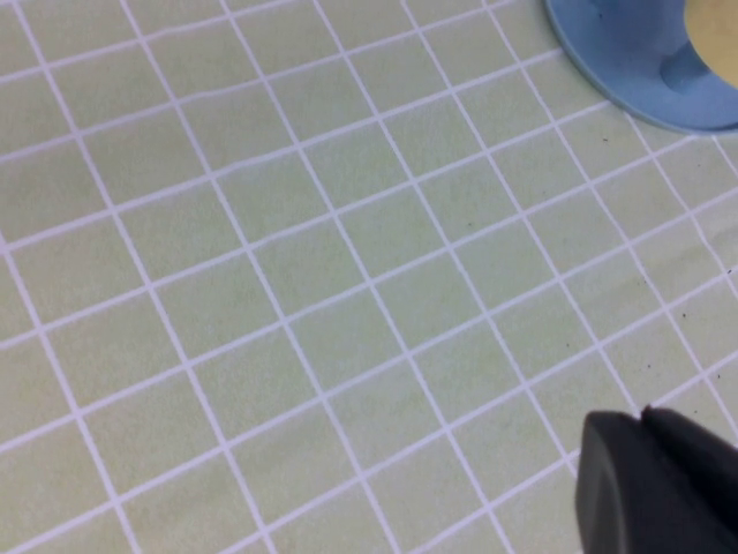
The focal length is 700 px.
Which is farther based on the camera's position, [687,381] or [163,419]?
[687,381]

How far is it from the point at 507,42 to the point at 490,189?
103mm

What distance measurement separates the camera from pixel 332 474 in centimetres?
32.0

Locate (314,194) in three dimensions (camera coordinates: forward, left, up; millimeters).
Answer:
(365, 30, 47)

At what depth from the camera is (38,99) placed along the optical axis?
0.351m

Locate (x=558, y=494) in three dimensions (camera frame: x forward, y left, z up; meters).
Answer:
(0.339, -0.089, -0.101)

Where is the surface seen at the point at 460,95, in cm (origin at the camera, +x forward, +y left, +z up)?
(40.6, -5.1, 10.9)

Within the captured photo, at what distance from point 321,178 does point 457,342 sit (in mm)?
111

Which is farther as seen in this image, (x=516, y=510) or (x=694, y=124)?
(x=694, y=124)

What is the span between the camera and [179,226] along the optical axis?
0.344 metres

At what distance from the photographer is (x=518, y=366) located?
14.05 inches

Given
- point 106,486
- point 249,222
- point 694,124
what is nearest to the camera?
point 106,486

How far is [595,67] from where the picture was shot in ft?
1.390

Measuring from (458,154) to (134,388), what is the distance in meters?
0.210

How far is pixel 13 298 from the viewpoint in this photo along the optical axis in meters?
0.317

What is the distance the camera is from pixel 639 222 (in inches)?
15.79

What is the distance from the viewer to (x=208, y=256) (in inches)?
13.47

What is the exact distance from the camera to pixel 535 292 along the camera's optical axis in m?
0.373

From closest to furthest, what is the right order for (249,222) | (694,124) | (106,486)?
(106,486)
(249,222)
(694,124)

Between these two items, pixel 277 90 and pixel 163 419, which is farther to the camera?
pixel 277 90

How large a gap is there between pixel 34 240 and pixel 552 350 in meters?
0.258

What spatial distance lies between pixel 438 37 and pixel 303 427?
24.2 centimetres

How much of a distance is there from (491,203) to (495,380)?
0.099 m
